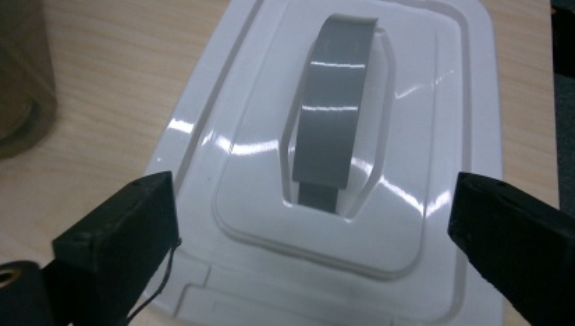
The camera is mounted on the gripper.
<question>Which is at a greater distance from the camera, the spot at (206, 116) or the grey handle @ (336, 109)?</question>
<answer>the spot at (206, 116)</answer>
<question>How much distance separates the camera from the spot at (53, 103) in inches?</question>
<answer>approx. 6.7 inches</answer>
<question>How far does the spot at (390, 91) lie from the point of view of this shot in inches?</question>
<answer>approx. 7.2 inches</answer>
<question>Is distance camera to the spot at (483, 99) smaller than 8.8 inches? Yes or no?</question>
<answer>yes</answer>
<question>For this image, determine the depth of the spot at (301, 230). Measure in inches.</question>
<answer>approx. 5.8 inches</answer>
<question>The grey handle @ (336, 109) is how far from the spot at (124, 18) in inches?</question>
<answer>approx. 6.5 inches</answer>
